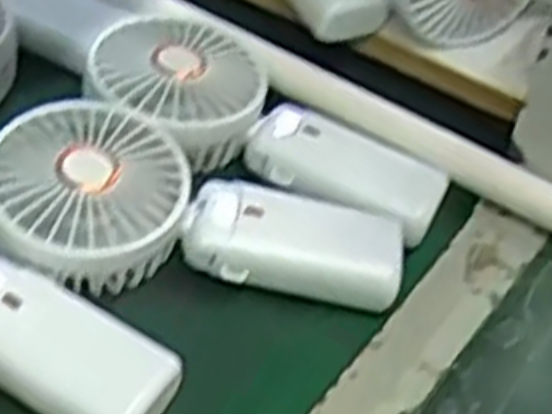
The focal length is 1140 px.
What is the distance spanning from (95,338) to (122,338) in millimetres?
10

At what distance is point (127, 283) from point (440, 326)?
13.7cm

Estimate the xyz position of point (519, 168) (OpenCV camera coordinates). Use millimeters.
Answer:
(113, -18, 530)

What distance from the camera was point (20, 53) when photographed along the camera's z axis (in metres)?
0.580

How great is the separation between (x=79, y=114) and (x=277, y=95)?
0.110m

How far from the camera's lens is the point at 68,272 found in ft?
1.536

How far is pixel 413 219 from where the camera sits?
0.520 m

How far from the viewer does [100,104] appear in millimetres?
514

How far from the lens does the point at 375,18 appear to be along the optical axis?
591 mm

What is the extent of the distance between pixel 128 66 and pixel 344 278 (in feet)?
0.475

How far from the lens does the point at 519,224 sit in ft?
1.773

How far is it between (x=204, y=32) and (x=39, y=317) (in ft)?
0.624

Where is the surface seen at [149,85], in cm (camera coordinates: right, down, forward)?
(-6.0, -5.8, 53.6)

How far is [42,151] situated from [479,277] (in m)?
0.202

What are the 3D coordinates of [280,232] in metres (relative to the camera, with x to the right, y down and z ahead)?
(0.002, 0.011, 0.489)

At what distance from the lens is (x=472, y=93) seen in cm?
59.5

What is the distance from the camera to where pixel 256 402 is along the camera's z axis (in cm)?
47.2

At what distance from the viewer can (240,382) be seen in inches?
18.66
